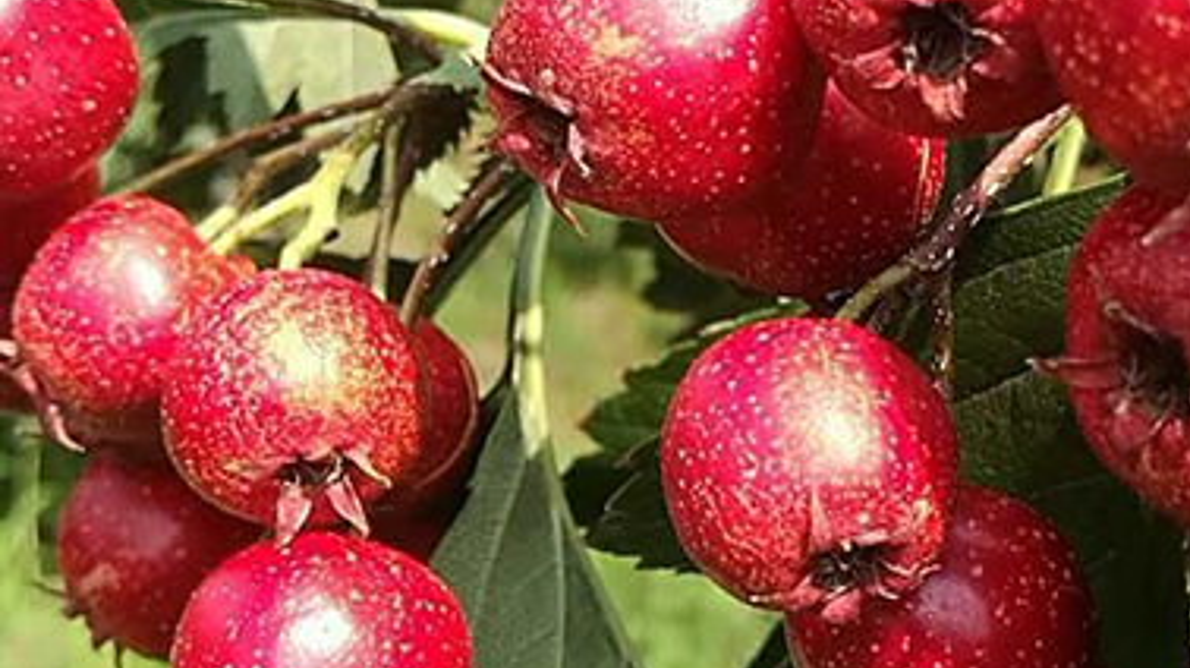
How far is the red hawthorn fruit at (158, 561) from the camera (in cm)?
20.8
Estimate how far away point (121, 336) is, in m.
0.199
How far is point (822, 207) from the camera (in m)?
0.164
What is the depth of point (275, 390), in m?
0.189
